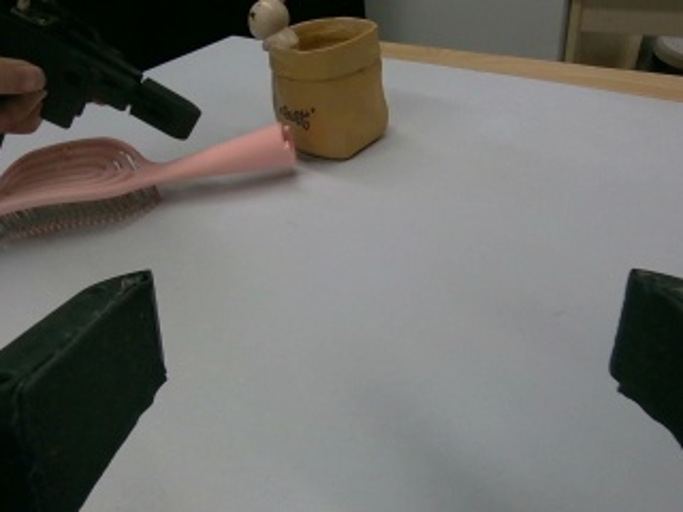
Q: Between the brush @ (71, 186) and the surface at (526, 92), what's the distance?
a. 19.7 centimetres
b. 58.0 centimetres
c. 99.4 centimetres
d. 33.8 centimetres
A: d.
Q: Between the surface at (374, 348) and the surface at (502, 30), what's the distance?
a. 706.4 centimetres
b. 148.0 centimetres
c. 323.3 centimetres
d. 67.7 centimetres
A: b.
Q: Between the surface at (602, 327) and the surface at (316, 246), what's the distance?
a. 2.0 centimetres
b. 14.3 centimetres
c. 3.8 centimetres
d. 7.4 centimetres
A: b.
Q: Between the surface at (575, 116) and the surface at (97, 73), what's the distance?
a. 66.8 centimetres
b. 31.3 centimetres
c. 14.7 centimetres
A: b.
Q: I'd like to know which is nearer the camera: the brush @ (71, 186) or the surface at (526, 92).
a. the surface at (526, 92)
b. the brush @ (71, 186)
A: b.
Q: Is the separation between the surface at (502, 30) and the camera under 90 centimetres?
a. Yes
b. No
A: b.
